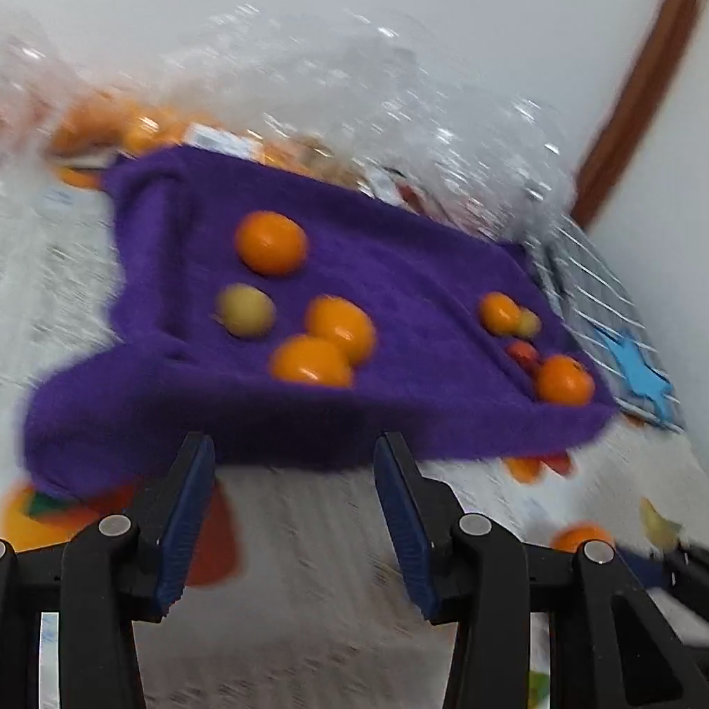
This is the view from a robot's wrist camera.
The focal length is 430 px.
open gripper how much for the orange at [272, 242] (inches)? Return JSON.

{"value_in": 1.7}

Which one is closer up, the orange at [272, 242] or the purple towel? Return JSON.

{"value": "purple towel"}

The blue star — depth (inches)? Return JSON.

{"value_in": 14.7}

